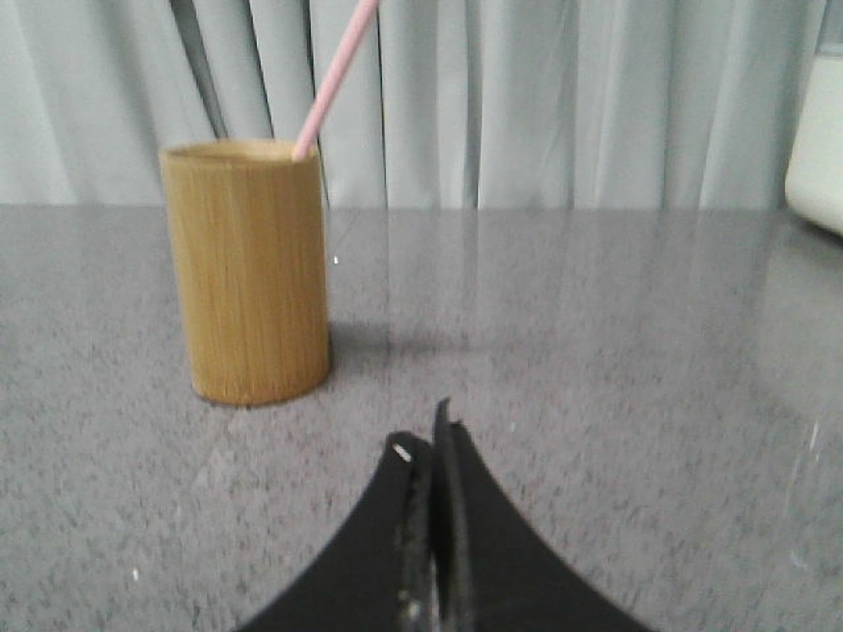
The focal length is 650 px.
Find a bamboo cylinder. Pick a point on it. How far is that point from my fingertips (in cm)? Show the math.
Where the fingertips would meet: at (434, 478), depth ≈ 11.7 cm
Bamboo cylinder: at (244, 204), depth ≈ 31.8 cm
Ahead = object depth − fingertip depth = 31.8 − 11.7 = 20.1 cm
Right of the fingertips ≈ -8.8 cm
Down from the fingertips ≈ -7.9 cm
Distance = √(ahead² + right² + down²) = √(20.1² + (-8.8)² + (-7.9)²) = 23.3 cm
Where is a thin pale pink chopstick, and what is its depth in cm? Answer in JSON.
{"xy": [356, 36], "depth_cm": 31.2}
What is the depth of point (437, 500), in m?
0.091
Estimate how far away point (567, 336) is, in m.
0.440
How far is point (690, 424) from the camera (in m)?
0.337
